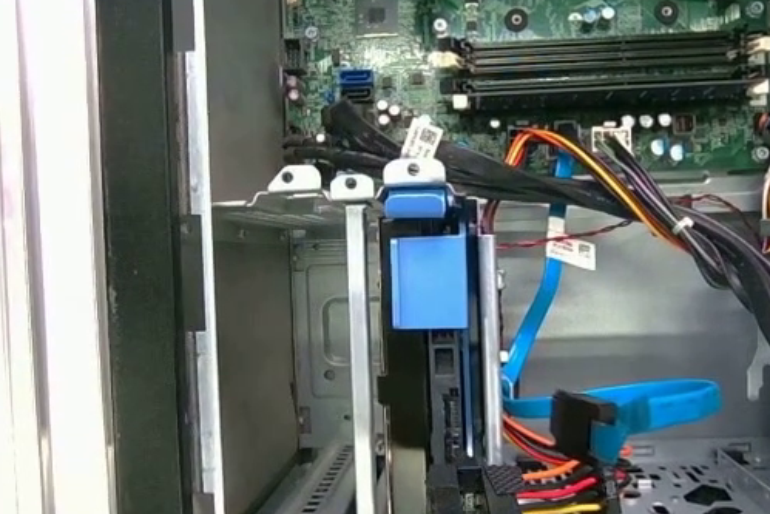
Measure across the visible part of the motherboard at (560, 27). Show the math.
True size ≈ 24.5 cm
Edges: (286, 27), (767, 27)
Apparent size = 767 - 286 = 481 px
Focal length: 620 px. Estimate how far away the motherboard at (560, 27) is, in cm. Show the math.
Distance = focal length * true size / apparent size = 620 * 24.5 / 481 = 31.6 cm
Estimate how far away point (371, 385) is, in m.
0.18
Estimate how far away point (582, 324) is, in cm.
32.9
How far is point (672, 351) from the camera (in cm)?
32.6
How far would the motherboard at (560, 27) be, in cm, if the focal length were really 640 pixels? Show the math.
Distance = focal length * true size / apparent size = 640 * 24.5 / 481 = 32.6 cm
